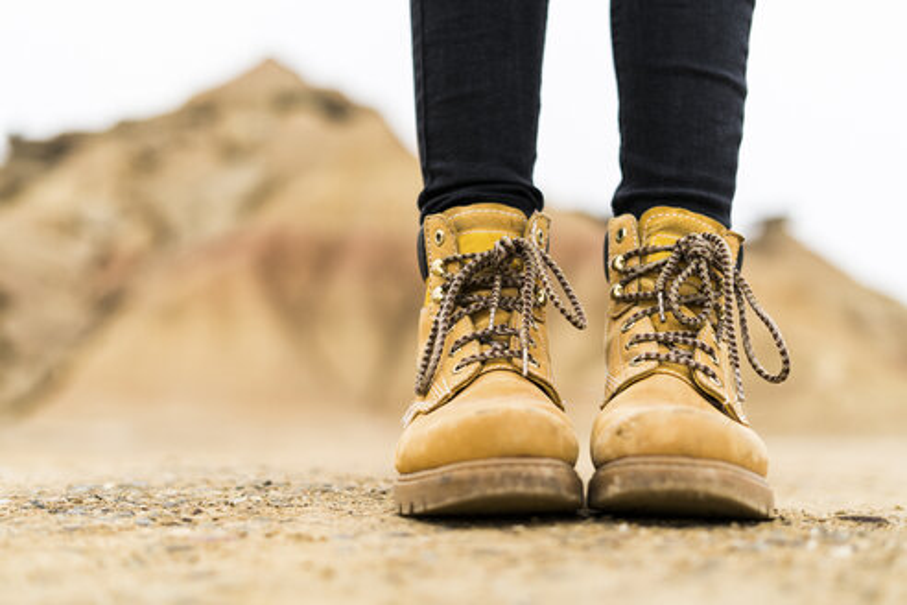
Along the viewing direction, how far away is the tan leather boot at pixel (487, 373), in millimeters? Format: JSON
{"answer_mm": 732}
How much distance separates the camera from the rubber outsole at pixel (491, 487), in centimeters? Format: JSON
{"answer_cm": 66.7}
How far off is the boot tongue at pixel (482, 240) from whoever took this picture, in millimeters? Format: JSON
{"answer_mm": 760}
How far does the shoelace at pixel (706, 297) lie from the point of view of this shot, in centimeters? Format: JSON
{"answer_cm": 75.3}
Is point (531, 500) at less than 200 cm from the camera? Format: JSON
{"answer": true}
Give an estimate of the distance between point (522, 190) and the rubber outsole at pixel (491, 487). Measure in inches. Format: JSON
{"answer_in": 7.9}
